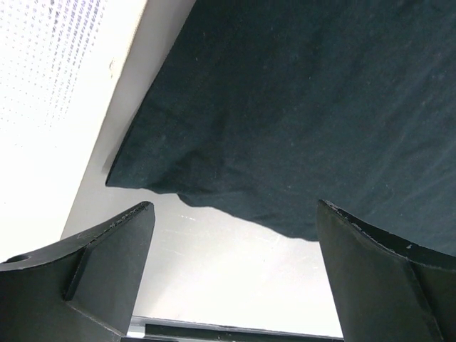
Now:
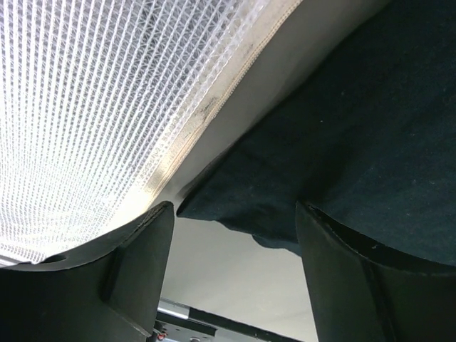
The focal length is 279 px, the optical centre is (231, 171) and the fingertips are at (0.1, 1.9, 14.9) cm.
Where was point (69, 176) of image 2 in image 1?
out of view
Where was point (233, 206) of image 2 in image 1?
[153, 162]
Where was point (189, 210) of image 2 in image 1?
[116, 175]
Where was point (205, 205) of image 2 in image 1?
[129, 165]
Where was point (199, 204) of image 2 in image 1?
[124, 165]
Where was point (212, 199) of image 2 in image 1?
[134, 157]
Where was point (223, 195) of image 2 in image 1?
[142, 151]
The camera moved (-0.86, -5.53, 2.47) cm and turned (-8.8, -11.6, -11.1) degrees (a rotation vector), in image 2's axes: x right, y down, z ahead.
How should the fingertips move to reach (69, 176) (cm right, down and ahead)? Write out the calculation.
Match in image 1: out of view, so can't triangulate
Depth by eye: about 15.6 cm
Right of the camera = (x - centre x) * depth / focal length = (69 - 231) * 15.6 / 279 = -9.1 cm
Down from the camera = (y - centre y) * depth / focal length = (176 - 171) * 15.6 / 279 = 0.3 cm
From the fingertips = (right, down, depth) - fingertips = (-9.1, 0.3, 15.6) - (0.1, 1.9, 14.9) = (-9.2, -1.6, 0.7) cm
If I closed now, would that point be between the fingertips? no
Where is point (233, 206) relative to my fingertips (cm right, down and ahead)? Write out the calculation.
Match in image 1: (153, 162)
Lens distortion: small
With the camera's turn undone = (153, 162) rotated by (8.8, 11.6, 11.1) degrees = (217, 110)
Shift in y = 110 - 206 = -96 px
Pixels from centre = 110 - 171 = -61 px
Depth = (focal length * move down - pixels from centre * move ahead) / shift = (279 * (-5.53) - (-61) * 2.47) / (-96) = (-1542.87 - (-150.67)) / (-96) = -1392.2 / (-96) = 14.5 cm
Right of the camera = (x - centre x) * depth / focal length = (233 - 231) * 14.5 / 279 = 0.1 cm
Down from the camera = (y - centre y) * depth / focal length = (206 - 171) * 14.5 / 279 = 1.8 cm
From the fingertips = (right, down, depth) - fingertips = (0.1, 1.8, 14.5) - (0.1, 1.9, 14.9) = (0.0, -0.1, -0.4) cm
If I closed now, would that point be between the fingertips? yes
